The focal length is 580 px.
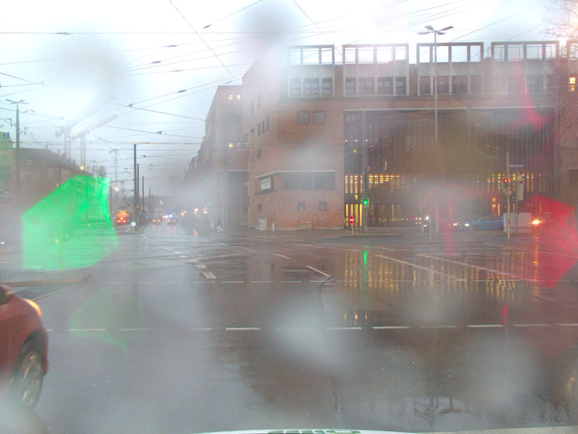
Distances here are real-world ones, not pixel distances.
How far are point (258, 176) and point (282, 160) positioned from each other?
10459mm

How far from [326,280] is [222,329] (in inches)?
255

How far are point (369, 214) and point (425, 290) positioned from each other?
24.0 m

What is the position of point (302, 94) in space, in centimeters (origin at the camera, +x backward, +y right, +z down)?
(-6681, 159, -1334)

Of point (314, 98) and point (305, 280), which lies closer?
point (305, 280)

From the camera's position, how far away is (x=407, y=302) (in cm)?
4248

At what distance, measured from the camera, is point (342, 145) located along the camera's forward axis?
66.5m

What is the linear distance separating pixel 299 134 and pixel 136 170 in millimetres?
19463

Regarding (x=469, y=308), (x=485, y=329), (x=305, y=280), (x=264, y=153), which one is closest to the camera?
(x=485, y=329)

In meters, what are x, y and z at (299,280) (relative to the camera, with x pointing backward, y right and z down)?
(-14.19, 0.25, 1.47)

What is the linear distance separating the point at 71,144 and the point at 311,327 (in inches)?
230

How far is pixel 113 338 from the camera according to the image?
7.11 metres

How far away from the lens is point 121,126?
36.6 ft

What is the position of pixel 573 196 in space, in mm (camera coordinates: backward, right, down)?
(-65726, 31880, -2192)

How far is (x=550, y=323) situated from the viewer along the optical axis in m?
8.61

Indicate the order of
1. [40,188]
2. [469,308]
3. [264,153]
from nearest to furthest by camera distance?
[40,188] < [469,308] < [264,153]

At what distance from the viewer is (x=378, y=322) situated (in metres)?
8.43

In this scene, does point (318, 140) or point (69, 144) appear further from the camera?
point (318, 140)

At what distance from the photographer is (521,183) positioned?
42.4 meters

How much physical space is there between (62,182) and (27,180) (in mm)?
613

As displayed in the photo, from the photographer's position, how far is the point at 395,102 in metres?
66.3

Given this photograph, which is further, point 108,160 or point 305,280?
point 305,280

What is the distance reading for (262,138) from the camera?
74354 millimetres
